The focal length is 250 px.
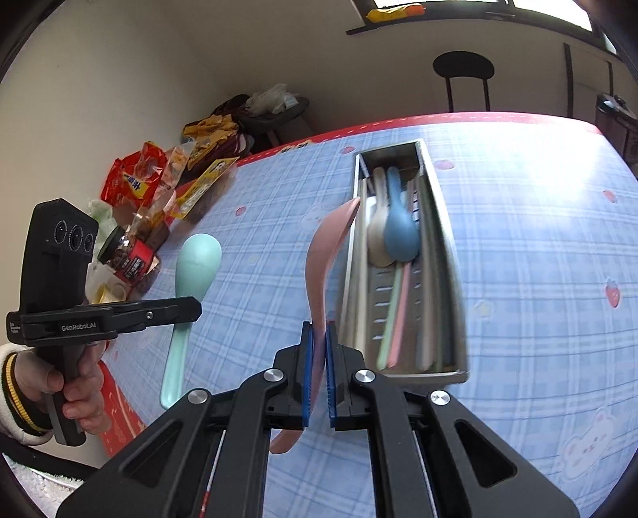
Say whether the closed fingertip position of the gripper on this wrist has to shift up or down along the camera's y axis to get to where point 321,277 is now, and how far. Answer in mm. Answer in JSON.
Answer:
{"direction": "up", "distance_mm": 31}

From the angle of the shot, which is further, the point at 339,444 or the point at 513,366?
the point at 339,444

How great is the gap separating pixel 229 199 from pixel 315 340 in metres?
0.463

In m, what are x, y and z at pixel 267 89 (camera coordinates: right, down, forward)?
(-0.249, -0.874, 0.978)

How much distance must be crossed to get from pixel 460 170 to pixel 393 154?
94 millimetres

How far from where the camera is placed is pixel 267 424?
0.064 m

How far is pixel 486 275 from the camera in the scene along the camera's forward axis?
18.5 cm

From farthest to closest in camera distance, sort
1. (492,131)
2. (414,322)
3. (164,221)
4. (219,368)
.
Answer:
(164,221) → (492,131) → (219,368) → (414,322)

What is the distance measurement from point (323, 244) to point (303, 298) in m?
0.153

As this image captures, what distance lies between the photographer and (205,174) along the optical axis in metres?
0.556

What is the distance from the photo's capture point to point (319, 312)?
0.376 ft

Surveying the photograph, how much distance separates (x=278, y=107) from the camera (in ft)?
2.915

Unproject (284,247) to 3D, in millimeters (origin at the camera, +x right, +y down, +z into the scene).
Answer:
(-44, -24, 324)

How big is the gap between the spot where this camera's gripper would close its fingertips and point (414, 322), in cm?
10.6

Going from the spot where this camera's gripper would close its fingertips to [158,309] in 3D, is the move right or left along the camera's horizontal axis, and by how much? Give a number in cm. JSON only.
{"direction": "left", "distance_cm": 10.7}

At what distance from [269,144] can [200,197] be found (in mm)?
700

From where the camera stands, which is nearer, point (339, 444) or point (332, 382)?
point (332, 382)

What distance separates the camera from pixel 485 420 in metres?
0.122

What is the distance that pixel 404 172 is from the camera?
304mm

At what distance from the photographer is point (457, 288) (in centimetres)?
15.4

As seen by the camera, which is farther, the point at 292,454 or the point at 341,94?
the point at 341,94

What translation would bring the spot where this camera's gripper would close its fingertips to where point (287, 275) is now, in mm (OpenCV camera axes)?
(-36, -23, 162)

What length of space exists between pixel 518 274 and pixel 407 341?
0.406 feet

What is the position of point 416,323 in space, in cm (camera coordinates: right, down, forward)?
(8.5, 5.0, 19.3)

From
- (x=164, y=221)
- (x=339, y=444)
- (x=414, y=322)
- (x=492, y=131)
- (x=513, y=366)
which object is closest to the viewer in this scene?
(x=513, y=366)

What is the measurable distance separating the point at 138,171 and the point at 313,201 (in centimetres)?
72.1

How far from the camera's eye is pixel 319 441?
0.548 feet
